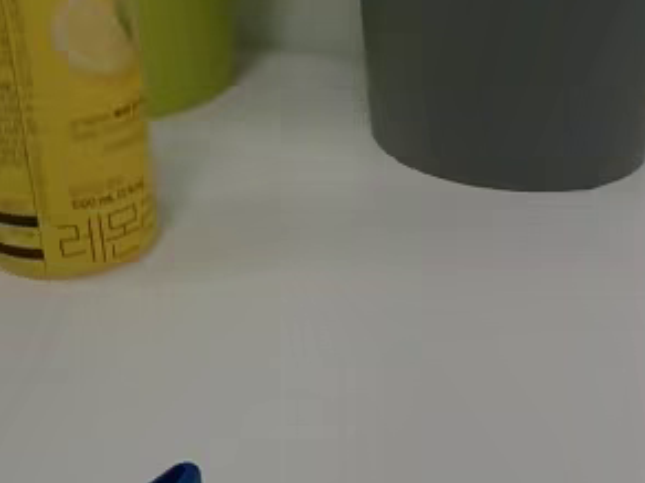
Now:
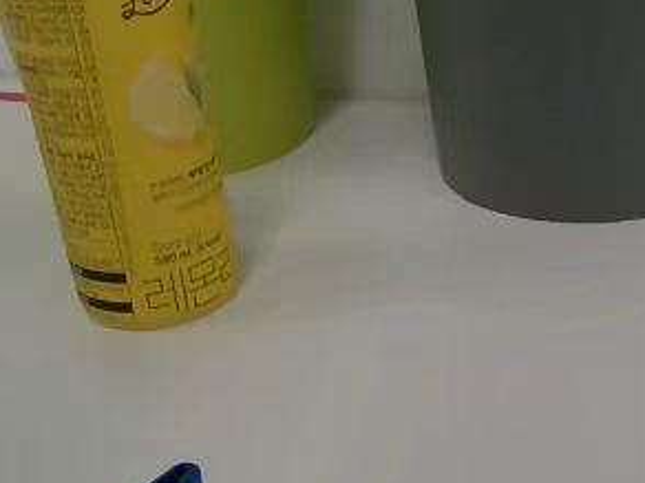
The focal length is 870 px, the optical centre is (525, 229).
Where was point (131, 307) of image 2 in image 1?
[42, 254]
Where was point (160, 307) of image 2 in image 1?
[74, 255]
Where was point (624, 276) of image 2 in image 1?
[563, 247]
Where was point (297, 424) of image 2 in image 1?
[227, 384]
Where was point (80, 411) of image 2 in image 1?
out of view
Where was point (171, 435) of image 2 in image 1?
[88, 392]
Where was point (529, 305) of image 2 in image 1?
[468, 271]
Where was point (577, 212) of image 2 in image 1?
[515, 180]
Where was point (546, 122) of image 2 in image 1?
[490, 85]
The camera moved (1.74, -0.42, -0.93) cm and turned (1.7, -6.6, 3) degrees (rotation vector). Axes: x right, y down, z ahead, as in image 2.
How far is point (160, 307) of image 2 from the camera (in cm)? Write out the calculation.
Match in image 1: (74, 255)
Lens distortion: small
Corrected for the turn = (74, 255) rotated by (-1.7, 6.6, -3) degrees = (196, 299)
Parallax in x = 196 - 160 = 36 px
Pixels from centre = 196 - 525 = -329 px
Depth = (focal length × move right - pixels from centre × move ahead) / parallax = (870 × 1.74 - (-329) × (-0.93)) / 36 = (1513.8 - 305.97) / 36 = 1207.83 / 36 = 33.6 cm
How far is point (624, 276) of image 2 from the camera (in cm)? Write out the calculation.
Match in image 1: (563, 247)
Lens distortion: small
Corrected for the turn = (563, 247) rotated by (-1.7, 6.6, -3) degrees = (666, 269)
Parallax in x = 666 - 624 = 42 px
Pixels from centre = 666 - 525 = 141 px
Depth = (focal length × move right - pixels from centre × move ahead) / parallax = (870 × 1.74 - 141 × (-0.93)) / 42 = (1513.8 - (-131.13)) / 42 = 1644.93 / 42 = 39.2 cm
